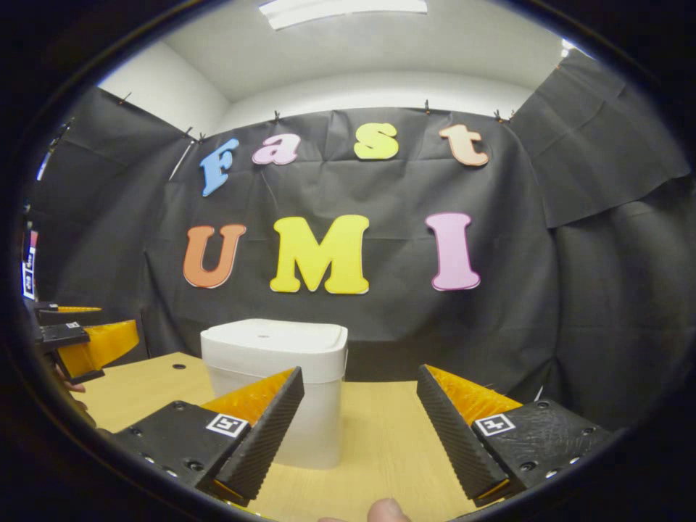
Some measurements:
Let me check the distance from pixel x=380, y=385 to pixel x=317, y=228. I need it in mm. 664 millimeters.
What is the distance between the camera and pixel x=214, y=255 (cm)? 85.0 centimeters.
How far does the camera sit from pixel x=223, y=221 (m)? 0.887 meters.
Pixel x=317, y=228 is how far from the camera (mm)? 830 millimeters.
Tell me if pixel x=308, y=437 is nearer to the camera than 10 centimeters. No.
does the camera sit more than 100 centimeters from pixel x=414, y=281 No.
